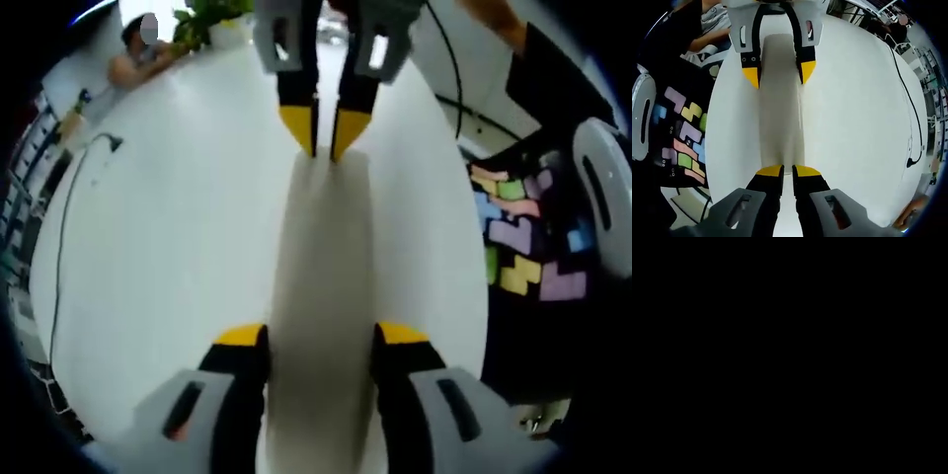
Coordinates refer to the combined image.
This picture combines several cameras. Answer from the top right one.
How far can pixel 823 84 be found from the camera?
0.551 ft

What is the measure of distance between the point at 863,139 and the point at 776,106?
16.8cm

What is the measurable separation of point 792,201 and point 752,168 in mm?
90

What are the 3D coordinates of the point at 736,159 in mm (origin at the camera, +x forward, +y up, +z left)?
(145, -66, 86)

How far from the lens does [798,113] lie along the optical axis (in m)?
0.134

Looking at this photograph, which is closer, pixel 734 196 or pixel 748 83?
pixel 734 196

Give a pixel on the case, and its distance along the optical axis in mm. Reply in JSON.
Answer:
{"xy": [780, 113], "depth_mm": 132}

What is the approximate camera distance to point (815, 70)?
0.172 metres

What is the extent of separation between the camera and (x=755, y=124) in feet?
0.508

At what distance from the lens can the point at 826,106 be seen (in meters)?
0.162

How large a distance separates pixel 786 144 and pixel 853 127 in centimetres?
12.3

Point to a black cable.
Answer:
[917,115]

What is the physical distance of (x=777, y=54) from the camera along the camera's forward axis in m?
0.141

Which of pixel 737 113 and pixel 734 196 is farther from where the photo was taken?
pixel 737 113

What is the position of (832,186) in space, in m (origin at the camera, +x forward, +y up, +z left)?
(0.142, -0.118, -0.076)

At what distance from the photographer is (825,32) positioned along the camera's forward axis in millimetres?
194

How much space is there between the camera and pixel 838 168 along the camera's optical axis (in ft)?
0.485

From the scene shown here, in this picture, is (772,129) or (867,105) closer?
(772,129)

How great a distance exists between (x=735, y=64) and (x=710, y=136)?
14.8cm
